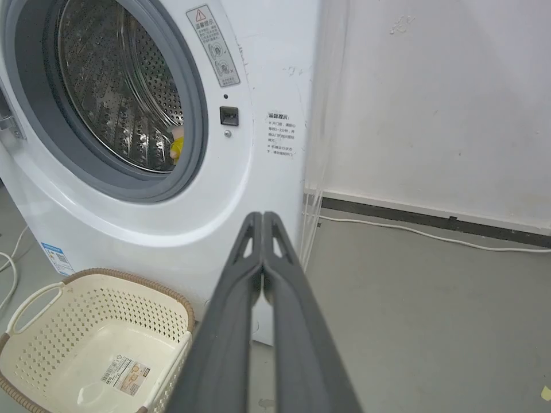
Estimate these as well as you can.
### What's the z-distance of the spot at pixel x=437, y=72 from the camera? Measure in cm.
68.3 centimetres.

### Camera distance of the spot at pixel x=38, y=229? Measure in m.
0.583 metres.

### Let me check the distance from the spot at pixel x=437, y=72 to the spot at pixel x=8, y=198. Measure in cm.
148.1 centimetres.

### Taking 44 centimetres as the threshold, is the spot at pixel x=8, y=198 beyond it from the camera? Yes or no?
Yes.

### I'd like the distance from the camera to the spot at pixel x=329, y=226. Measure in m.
0.907 metres.

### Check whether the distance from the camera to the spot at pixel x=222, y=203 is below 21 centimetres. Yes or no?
No.

